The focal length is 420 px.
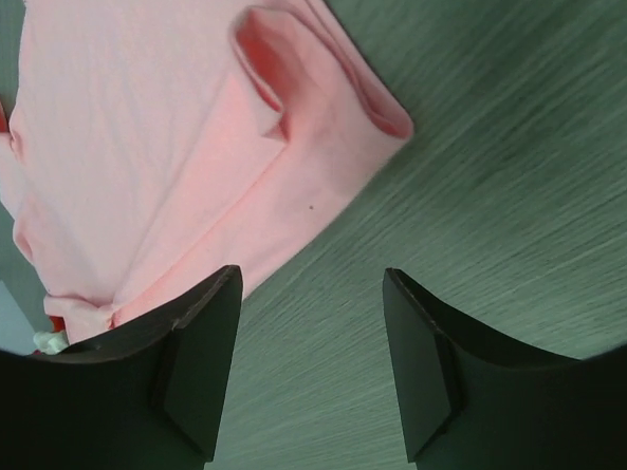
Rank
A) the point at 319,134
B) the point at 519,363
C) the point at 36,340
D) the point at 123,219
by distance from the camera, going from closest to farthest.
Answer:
the point at 519,363, the point at 319,134, the point at 123,219, the point at 36,340

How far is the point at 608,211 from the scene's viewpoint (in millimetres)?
142

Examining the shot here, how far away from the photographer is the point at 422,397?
0.095 m

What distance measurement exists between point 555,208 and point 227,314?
12.4 centimetres

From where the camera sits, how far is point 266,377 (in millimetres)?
330

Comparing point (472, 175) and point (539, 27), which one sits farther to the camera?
point (472, 175)

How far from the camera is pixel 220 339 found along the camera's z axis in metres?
0.119

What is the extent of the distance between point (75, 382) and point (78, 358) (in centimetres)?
1.4

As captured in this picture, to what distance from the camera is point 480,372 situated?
0.201 ft

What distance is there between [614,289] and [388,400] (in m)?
0.145

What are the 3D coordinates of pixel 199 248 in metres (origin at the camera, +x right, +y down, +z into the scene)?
(-0.086, 0.010, 0.314)

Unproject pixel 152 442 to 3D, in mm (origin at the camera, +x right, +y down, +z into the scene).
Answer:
(-28, 37, 73)

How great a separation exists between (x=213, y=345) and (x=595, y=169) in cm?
13.8

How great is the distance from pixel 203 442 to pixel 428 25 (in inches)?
6.25

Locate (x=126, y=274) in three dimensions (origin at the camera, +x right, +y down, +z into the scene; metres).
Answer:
(-0.190, 0.040, 0.421)

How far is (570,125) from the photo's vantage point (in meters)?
0.140

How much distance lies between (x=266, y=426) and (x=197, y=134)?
254 millimetres

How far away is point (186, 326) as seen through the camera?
89 millimetres

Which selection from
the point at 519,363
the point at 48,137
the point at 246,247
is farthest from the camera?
the point at 48,137

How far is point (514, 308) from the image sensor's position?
0.178 metres

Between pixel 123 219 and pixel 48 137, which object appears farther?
pixel 48 137

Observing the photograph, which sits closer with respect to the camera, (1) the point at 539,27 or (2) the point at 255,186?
(1) the point at 539,27

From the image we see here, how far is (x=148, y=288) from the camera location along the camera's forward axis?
0.402 metres
